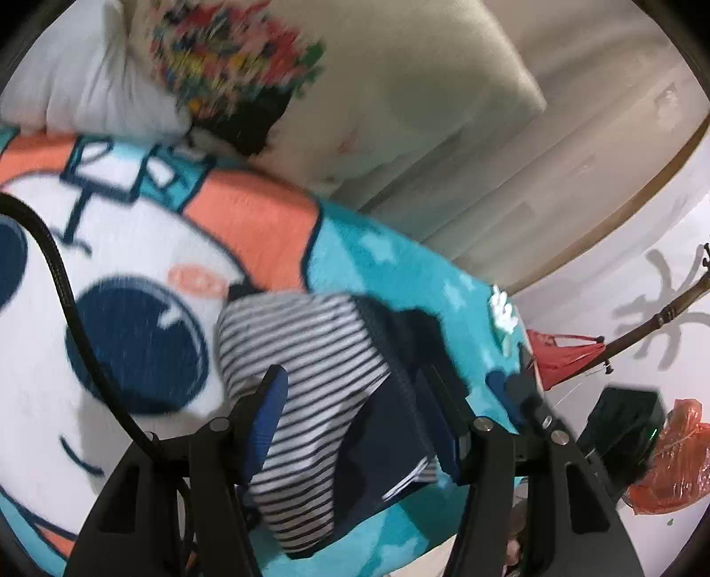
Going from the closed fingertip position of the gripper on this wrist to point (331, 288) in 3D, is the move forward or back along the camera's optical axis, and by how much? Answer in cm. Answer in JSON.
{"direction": "forward", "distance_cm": 12.4}

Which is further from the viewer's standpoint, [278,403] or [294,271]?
[294,271]

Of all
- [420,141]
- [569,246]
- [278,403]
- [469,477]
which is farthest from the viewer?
[569,246]

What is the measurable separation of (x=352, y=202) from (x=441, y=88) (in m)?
0.215

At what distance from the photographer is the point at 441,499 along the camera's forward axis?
0.207m

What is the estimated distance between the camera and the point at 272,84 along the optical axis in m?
0.147

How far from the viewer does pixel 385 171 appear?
30.7cm

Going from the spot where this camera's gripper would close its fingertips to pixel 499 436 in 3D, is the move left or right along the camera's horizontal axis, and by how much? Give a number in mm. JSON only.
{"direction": "right", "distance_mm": 44}

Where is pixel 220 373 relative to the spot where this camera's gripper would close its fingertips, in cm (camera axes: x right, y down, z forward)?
(-8.5, 1.4, 2.7)

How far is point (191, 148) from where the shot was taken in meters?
0.215

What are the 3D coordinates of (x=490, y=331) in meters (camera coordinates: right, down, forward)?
(0.245, 0.061, 0.443)

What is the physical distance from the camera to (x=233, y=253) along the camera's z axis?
7.98 inches

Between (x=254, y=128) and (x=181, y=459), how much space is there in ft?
0.761

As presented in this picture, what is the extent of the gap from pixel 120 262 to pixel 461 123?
298 mm

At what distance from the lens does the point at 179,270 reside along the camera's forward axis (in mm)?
169

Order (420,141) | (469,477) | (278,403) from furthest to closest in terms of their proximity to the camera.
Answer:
(420,141) > (278,403) > (469,477)

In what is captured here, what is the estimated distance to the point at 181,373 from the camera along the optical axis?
14.0 centimetres

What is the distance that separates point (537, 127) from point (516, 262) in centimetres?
32.9

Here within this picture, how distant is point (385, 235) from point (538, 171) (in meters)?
0.253

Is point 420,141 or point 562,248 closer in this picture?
point 420,141

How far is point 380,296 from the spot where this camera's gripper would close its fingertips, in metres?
0.169

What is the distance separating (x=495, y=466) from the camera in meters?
0.055

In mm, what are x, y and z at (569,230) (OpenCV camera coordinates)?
(441, -137, 412)

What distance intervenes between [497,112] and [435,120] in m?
0.059

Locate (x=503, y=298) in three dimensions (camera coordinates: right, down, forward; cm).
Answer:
(33.6, 0.2, 54.3)

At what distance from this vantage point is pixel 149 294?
147 mm

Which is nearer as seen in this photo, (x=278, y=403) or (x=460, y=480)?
(x=460, y=480)
